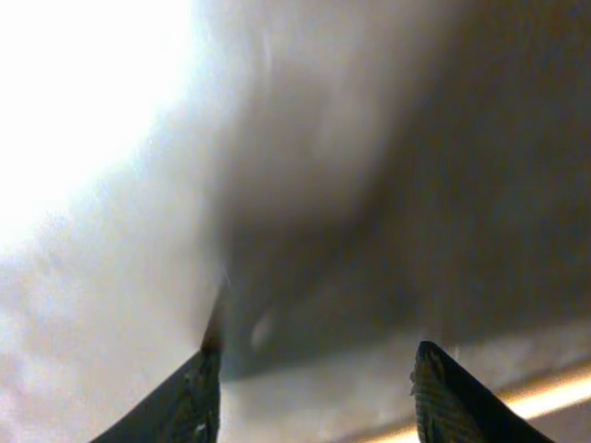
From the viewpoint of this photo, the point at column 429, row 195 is 78 mm away.
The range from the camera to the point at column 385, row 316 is 94 mm.
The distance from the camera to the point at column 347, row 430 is 117 mm.
